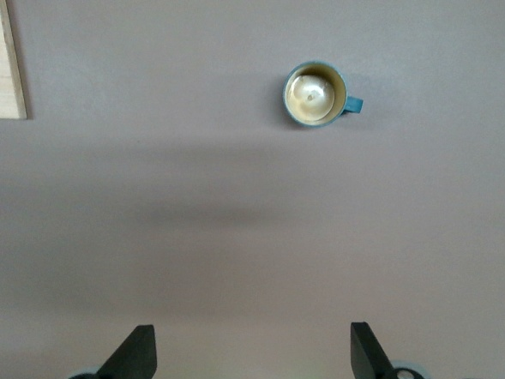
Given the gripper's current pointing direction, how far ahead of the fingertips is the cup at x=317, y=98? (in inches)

15 in in the pointing direction.

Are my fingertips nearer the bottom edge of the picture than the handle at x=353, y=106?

Yes.

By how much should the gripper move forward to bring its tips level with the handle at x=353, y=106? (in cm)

It's 35 cm.

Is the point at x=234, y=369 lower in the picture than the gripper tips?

Yes.

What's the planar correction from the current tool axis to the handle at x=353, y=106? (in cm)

Move the gripper 13 cm right and 17 cm up.

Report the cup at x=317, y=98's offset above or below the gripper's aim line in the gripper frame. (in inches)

For the arm to point straight at the cup at x=317, y=98, its up/down shift in gripper coordinates is 7 in up.

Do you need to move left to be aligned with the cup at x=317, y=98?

No.

